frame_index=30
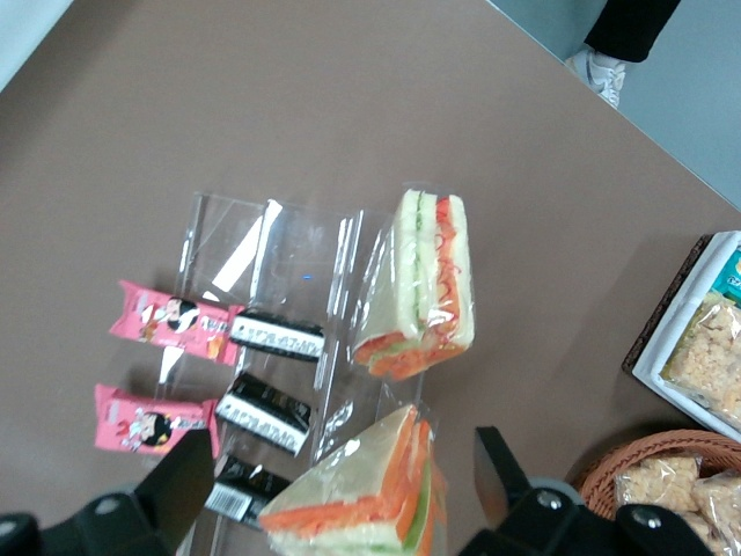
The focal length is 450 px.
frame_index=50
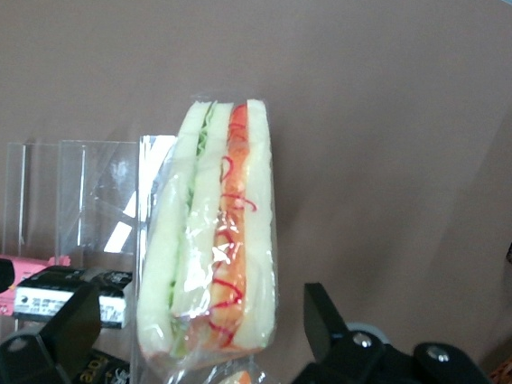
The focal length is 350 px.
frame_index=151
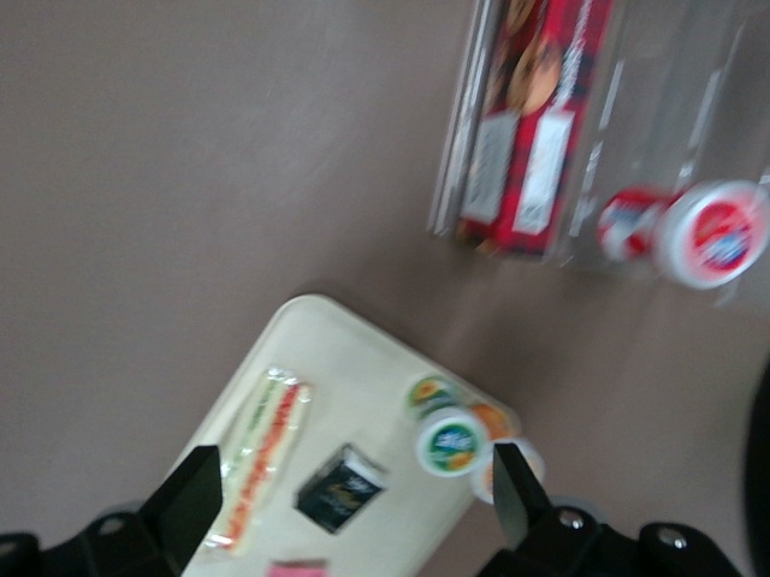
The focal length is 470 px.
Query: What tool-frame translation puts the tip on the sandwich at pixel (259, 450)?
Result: Move 11.3 centimetres to the left, 13.0 centimetres down and 25.7 centimetres forward.
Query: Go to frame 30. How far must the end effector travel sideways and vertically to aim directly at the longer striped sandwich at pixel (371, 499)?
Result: Jog 0.7 centimetres to the right and 9.1 centimetres down.
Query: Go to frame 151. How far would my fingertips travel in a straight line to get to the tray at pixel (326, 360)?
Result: Estimated at 27.4 centimetres.
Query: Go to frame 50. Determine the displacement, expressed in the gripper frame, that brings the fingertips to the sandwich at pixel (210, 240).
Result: It's 0.3 centimetres to the right, 2.5 centimetres up and 1.0 centimetres back.
